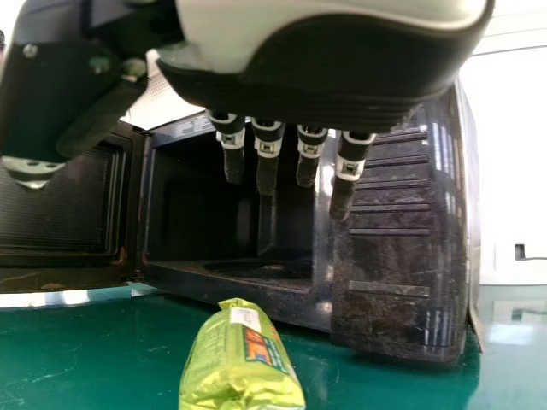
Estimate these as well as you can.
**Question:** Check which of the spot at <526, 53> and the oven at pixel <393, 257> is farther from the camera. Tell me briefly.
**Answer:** Probably the spot at <526, 53>.

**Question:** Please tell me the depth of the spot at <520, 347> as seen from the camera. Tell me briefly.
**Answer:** 8.1 inches from the camera.

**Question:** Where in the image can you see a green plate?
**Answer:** There isn't a green plate in this view.

